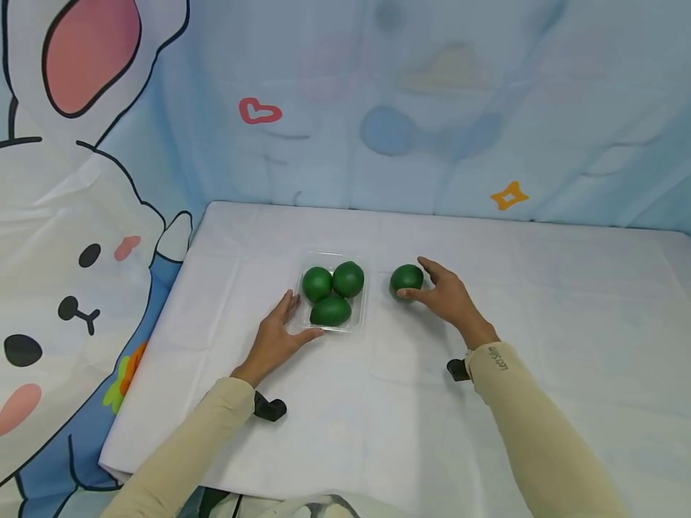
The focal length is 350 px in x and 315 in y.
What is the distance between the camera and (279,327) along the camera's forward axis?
21.31 inches

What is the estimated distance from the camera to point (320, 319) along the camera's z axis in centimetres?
62.1

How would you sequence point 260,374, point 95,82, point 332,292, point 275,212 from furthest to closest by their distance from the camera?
point 275,212
point 332,292
point 260,374
point 95,82

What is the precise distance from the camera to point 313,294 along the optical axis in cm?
64.0

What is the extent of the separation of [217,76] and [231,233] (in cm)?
34.7

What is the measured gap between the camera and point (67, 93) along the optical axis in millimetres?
355

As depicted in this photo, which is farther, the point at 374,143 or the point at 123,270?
the point at 374,143

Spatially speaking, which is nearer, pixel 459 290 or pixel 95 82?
pixel 95 82

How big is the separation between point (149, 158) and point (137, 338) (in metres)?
0.329

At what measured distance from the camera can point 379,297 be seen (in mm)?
676

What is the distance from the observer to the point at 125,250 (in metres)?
0.514

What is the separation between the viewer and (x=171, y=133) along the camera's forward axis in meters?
0.566

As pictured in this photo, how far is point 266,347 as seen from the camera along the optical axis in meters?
0.516

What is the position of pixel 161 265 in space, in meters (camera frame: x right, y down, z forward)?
(-0.344, 0.014, 0.622)

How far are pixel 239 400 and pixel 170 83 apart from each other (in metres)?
0.537

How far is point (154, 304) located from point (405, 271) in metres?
0.461

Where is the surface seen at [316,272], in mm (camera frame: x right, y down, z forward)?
(-54, 28, 654)

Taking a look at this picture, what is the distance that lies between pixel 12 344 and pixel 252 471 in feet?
1.196

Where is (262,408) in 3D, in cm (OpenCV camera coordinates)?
(-11.7, 23.6, 48.8)

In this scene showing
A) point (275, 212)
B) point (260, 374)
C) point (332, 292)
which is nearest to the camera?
point (260, 374)

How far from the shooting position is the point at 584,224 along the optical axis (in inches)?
32.92

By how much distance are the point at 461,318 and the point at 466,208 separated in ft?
1.109

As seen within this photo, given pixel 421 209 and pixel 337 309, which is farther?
pixel 421 209
